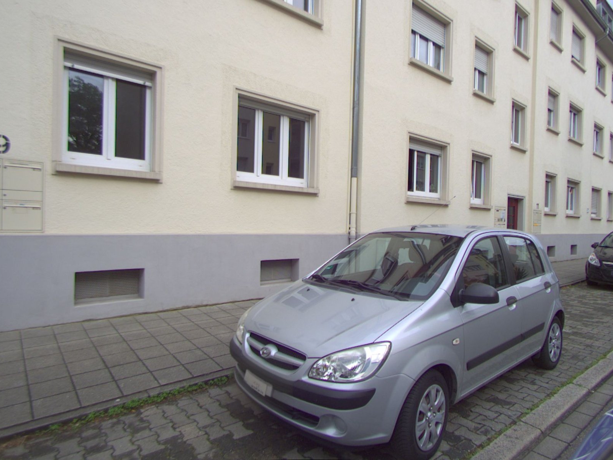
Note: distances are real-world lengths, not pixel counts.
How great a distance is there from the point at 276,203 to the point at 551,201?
1299cm

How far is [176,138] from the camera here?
18.2 ft

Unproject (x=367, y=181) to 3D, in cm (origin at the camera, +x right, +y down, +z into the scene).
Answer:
(127, -95, 782)

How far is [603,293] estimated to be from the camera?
339 inches

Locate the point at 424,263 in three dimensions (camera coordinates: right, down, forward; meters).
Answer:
(1.32, 0.35, 4.24)

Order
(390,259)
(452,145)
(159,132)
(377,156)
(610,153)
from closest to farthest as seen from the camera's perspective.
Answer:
(390,259), (159,132), (377,156), (452,145), (610,153)

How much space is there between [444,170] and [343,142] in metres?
3.57

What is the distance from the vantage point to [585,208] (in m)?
16.7

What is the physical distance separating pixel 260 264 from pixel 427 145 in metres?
5.45

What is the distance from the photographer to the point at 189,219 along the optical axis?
18.8 feet

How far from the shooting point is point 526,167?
43.0 feet

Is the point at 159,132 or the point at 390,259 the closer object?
the point at 390,259

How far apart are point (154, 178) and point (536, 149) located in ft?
43.0

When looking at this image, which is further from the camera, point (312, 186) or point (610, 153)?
point (610, 153)

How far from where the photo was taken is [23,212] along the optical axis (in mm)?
4466

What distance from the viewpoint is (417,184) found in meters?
11.2

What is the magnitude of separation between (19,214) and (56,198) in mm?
400

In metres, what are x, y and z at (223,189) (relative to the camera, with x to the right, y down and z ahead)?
(-1.31, -0.62, 6.07)

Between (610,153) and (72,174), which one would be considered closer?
(72,174)

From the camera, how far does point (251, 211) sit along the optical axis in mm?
6383

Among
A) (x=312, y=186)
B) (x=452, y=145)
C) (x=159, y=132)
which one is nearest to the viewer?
(x=159, y=132)

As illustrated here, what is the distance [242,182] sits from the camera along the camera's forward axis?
6.16m

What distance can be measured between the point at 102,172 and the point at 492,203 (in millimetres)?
10773
